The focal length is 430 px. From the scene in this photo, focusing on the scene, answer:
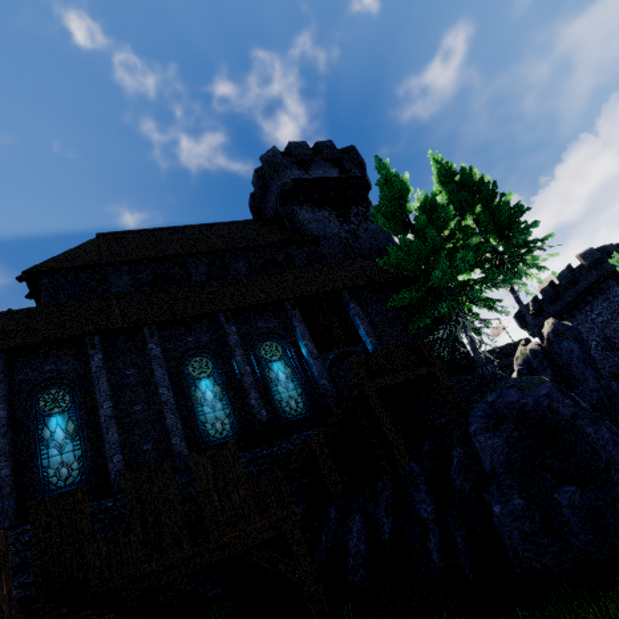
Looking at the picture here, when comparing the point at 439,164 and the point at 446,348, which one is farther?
the point at 439,164

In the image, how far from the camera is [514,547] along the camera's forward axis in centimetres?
1280

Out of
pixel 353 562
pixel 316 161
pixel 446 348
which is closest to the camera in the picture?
pixel 353 562

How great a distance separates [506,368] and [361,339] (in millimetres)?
43203

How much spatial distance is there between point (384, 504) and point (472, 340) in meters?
7.58

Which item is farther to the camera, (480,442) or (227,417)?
(227,417)

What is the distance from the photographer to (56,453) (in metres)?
14.0

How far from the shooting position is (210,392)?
1642 centimetres

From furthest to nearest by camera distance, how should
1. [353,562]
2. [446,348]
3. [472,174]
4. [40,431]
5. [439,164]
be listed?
[439,164] > [472,174] > [446,348] > [40,431] > [353,562]

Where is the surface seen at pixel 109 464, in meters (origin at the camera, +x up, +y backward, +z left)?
(-4.98, -13.67, 6.38)

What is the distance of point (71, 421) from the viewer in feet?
48.1

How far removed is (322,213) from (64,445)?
66.7ft

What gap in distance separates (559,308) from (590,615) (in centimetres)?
3882

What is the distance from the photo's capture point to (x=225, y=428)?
15.7 m

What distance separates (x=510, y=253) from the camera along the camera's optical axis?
70.4 ft

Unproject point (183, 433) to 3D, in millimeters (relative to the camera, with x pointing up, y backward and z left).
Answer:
(-4459, -15195, 4459)

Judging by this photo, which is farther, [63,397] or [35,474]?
[63,397]

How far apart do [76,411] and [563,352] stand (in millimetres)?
19694

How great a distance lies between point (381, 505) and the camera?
43.2ft

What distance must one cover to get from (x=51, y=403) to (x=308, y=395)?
9185mm

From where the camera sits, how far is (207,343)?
57.6ft

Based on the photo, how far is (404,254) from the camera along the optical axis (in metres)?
18.5

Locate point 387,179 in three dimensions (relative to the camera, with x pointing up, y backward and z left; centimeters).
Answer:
(644, -2141, -393)
